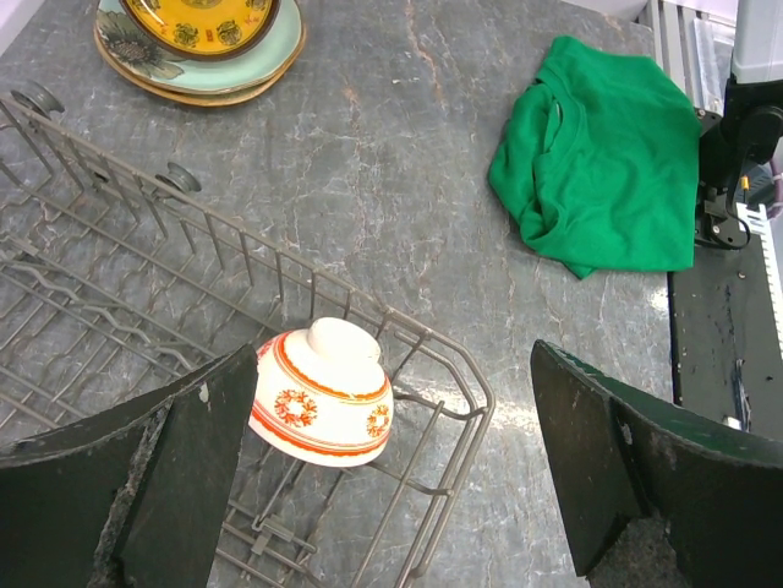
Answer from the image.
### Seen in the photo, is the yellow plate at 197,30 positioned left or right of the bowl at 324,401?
left

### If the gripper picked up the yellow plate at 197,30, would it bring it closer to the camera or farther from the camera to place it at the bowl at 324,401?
closer

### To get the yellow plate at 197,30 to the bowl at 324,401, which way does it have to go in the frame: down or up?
down

